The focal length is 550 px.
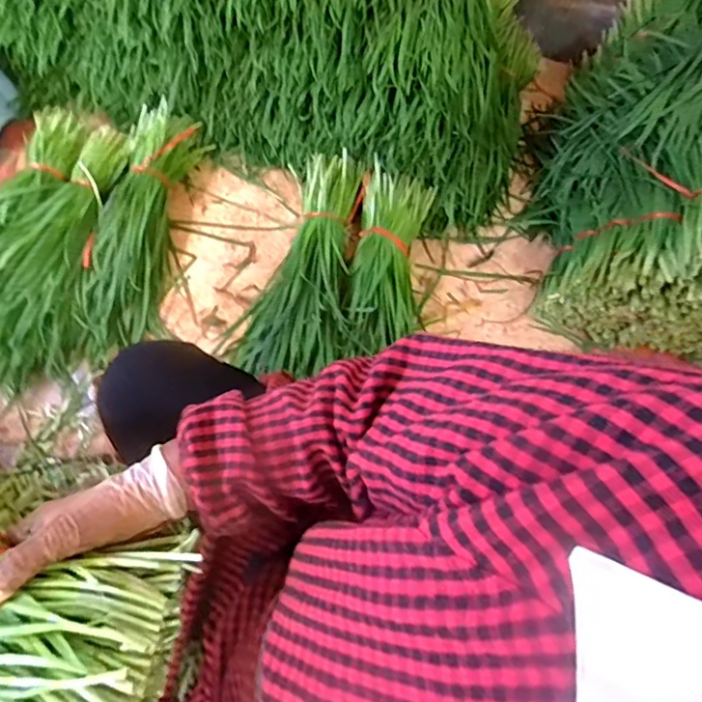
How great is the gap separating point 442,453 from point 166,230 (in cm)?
84.1

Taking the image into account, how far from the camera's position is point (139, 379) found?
1.788 ft

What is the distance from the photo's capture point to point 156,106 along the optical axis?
3.126 ft

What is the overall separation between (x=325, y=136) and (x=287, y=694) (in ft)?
2.803

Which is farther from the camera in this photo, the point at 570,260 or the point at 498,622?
the point at 570,260

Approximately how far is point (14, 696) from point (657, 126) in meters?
0.939

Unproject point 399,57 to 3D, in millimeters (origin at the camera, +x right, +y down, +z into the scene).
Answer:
(75, -465, 824)

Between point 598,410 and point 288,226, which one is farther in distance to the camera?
point 288,226

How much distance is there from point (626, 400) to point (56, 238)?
93.9cm

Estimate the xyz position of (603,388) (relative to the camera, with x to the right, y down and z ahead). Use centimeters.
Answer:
(10.4, 1.4, 24.1)

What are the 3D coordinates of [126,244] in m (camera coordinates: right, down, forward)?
(-0.393, -0.187, 0.913)

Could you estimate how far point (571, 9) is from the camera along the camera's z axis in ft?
3.398

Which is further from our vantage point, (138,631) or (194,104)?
(194,104)

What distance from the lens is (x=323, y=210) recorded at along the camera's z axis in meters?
0.944

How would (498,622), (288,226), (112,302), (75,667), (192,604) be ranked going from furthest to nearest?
1. (288,226)
2. (112,302)
3. (192,604)
4. (75,667)
5. (498,622)

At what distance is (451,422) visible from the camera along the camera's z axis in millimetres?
284

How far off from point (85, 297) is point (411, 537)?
82.3cm

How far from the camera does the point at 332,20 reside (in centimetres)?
78.6

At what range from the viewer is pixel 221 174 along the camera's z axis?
102.7 centimetres

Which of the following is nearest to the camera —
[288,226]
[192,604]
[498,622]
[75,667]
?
[498,622]

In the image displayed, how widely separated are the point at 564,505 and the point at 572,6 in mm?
1150

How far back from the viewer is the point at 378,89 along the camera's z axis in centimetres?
84.3

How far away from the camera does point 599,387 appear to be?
24.3 cm
